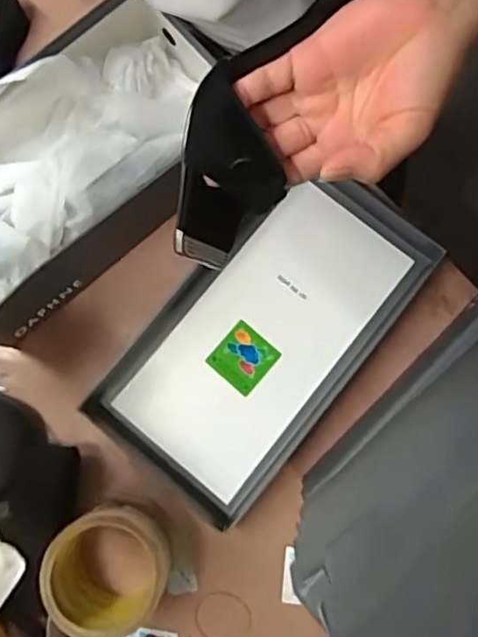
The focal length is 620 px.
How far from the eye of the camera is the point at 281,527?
21.53 inches

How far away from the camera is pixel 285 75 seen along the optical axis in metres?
0.33

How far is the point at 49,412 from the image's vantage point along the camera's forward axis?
55.3cm

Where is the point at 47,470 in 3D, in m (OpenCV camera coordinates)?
(-0.159, 0.125, 0.534)

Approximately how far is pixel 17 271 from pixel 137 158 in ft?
0.43

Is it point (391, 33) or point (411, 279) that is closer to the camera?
point (391, 33)

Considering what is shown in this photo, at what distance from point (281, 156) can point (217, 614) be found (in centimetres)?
39.3

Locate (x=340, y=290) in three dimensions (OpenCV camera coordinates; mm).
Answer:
(93, -27, 563)

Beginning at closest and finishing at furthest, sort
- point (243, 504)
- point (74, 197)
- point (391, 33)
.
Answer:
1. point (391, 33)
2. point (74, 197)
3. point (243, 504)

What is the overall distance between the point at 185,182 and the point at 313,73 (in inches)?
3.63

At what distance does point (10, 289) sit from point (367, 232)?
0.31 metres

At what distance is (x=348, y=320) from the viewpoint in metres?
0.56

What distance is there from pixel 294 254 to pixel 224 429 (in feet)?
0.55

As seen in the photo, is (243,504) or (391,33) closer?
(391,33)

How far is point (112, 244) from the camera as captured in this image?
56.6 cm

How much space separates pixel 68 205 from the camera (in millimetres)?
493

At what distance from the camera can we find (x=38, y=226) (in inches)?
19.55

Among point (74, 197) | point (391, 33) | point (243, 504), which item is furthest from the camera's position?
point (243, 504)

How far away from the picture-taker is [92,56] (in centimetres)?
54.6

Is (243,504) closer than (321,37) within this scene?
No

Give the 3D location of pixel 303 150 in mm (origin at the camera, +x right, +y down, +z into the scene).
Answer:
(38, -98, 354)

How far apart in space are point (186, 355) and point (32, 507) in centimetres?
17.5

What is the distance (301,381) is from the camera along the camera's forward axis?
1.830 feet
